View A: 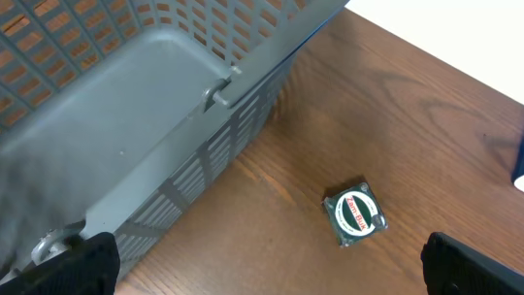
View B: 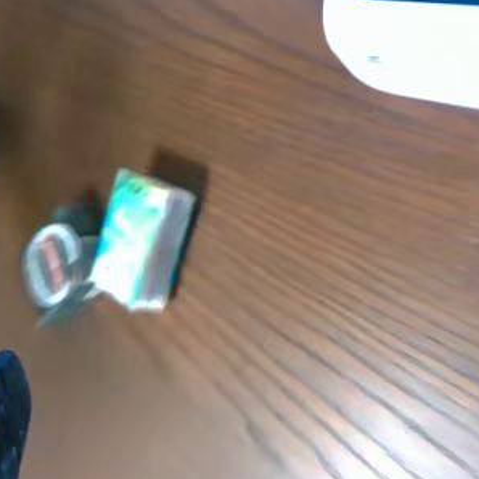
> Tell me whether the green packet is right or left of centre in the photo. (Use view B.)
left
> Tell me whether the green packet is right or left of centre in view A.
right
